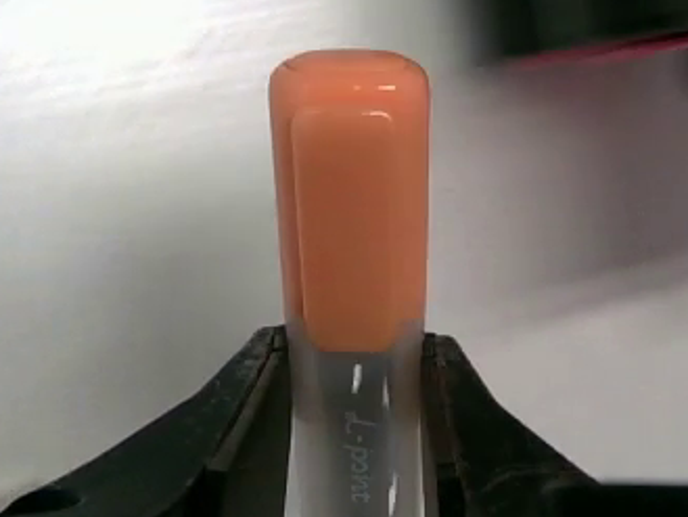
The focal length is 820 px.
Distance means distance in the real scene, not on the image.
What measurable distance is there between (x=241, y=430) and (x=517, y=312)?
23.4 cm

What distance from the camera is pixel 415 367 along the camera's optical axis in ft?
0.45

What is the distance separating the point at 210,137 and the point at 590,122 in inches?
5.66

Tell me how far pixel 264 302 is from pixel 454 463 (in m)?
0.21

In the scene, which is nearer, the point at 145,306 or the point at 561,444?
the point at 145,306

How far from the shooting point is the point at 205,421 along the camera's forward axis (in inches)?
3.94

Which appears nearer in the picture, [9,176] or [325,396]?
[325,396]

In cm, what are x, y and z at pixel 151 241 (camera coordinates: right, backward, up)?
(-6.5, -28.1, 0.6)

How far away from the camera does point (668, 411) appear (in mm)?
341

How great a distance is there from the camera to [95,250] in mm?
277

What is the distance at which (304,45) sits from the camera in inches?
11.08

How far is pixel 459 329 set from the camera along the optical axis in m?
0.31

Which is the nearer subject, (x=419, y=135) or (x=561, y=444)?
(x=419, y=135)

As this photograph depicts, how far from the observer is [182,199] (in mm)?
281

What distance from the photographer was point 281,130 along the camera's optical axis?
0.397ft

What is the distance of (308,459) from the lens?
0.15 metres

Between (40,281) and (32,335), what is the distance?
1.9cm

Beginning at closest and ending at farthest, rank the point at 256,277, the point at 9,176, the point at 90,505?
the point at 90,505, the point at 9,176, the point at 256,277

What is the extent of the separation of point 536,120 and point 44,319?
188 mm

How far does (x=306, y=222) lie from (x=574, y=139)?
0.21 m

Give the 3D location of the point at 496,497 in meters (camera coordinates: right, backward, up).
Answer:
(0.014, -0.074, -0.022)

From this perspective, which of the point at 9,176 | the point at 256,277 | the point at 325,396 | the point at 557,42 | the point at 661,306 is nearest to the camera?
the point at 325,396

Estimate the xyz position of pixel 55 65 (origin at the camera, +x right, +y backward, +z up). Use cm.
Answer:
(-9.1, -26.5, 6.1)
